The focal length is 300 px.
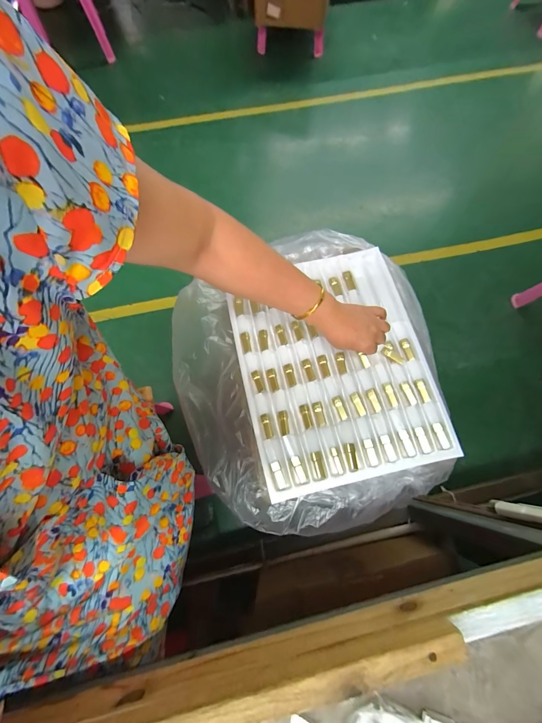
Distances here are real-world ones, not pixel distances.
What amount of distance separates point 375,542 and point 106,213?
32.40 inches

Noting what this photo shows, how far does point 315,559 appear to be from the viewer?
0.693 meters

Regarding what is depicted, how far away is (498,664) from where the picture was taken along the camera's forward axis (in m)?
0.251

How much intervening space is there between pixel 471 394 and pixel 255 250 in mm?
1012

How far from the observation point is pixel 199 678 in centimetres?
26.1

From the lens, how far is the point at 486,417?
38.87 inches

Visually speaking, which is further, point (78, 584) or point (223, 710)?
point (78, 584)

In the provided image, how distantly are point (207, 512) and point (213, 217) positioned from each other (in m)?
0.832

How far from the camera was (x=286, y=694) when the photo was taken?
0.228 metres

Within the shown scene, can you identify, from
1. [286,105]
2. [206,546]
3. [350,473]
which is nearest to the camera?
[350,473]

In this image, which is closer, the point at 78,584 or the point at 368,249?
the point at 78,584

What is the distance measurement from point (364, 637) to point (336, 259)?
0.557 meters

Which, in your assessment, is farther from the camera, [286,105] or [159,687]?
[286,105]

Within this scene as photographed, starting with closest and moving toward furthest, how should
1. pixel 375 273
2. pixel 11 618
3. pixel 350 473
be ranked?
1. pixel 11 618
2. pixel 350 473
3. pixel 375 273

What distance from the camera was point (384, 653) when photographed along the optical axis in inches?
9.33

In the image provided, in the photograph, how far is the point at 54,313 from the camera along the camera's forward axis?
180 millimetres

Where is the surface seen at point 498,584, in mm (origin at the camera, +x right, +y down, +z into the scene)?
(224, 218, 294)

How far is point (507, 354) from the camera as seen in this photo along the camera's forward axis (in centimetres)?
107.0

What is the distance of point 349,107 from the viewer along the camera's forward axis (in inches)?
57.03

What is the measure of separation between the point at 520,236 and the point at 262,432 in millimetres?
1377

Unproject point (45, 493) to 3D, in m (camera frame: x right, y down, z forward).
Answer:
(-0.195, 0.114, 0.258)

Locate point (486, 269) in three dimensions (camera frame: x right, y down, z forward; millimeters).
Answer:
(848, -362, 1180)

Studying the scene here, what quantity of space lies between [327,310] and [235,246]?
0.515 ft
